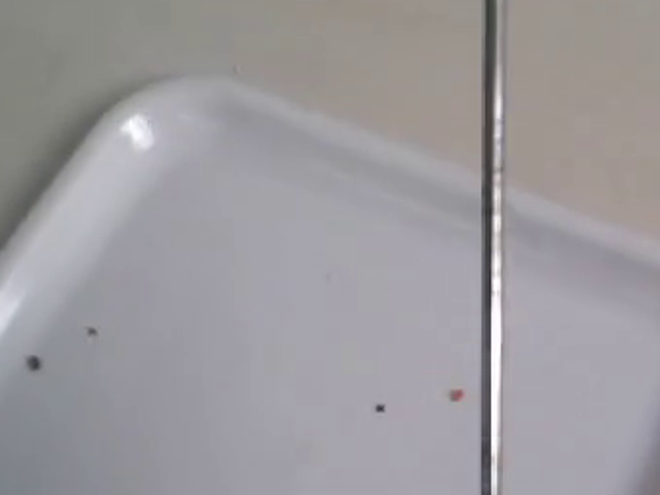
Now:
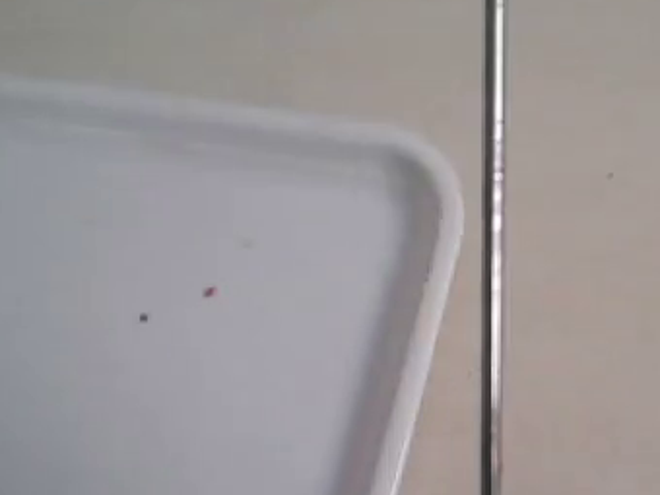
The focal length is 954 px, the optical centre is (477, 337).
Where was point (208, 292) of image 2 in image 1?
[453, 394]
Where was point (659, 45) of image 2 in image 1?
out of view
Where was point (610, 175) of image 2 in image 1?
out of view
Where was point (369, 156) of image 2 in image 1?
[658, 281]
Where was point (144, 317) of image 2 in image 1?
[379, 405]
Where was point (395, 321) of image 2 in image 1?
out of view
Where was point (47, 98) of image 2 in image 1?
[309, 131]
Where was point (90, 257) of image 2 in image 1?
[327, 318]
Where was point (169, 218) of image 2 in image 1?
[422, 295]
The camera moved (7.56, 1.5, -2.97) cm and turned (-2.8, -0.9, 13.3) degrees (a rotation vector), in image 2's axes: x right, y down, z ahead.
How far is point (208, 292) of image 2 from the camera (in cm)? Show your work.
In image 1: (453, 394)
Lens distortion: small
Without the rotation = (453, 394) rotated by (2.8, 0.9, -13.3) degrees = (476, 350)
Shift in x = 476 - 208 = 268 px
Pixels from centre = 476 - 477 = -1 px
Depth = (focal length * move right - pixels from centre * move ahead) / shift = (954 * 7.56 - (-1) * (-2.97)) / 268 = (7212.24 - 2.97) / 268 = 7209.27 / 268 = 26.9 cm
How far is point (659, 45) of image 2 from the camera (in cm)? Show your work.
In image 1: out of view, so can't triangulate
Depth by eye: about 28.1 cm
